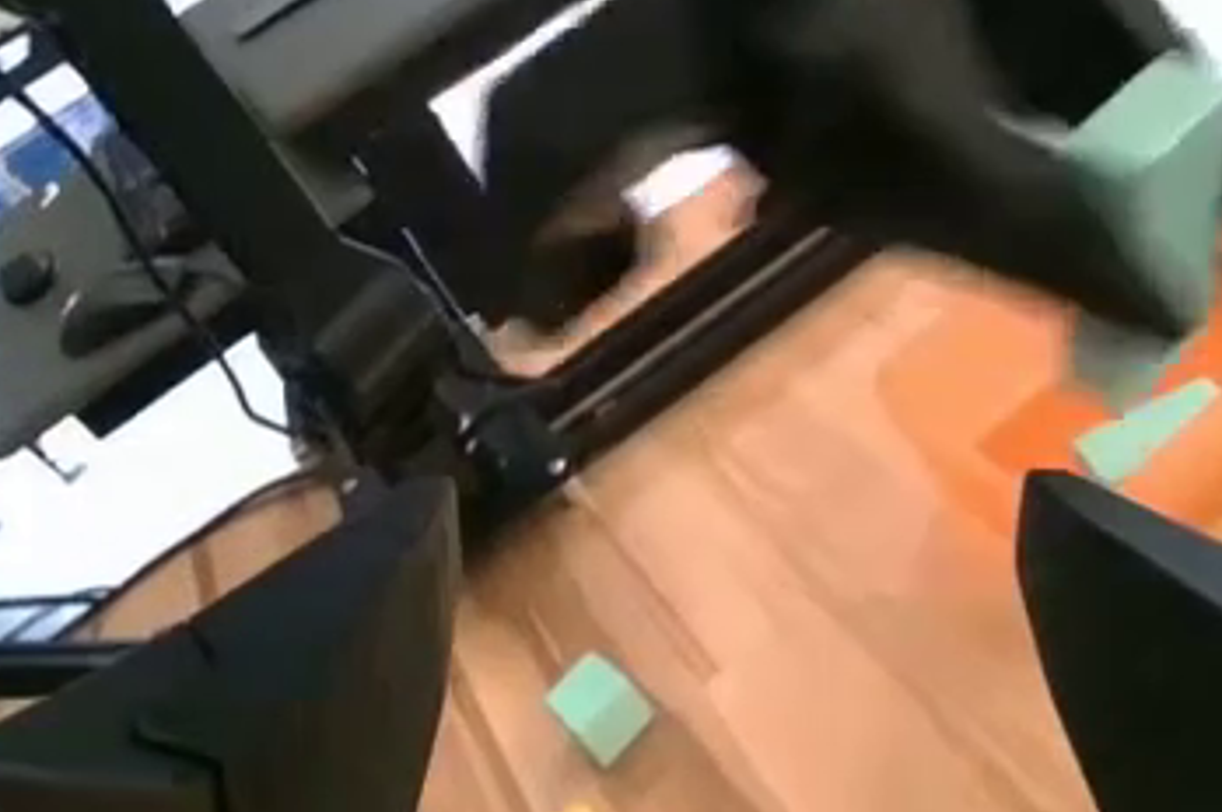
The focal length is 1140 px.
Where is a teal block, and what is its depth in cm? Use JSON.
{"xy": [600, 705], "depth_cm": 47.9}
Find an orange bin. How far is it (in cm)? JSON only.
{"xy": [989, 407], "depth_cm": 53.5}
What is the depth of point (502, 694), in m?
0.542
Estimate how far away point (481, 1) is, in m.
0.925
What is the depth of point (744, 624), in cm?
51.1
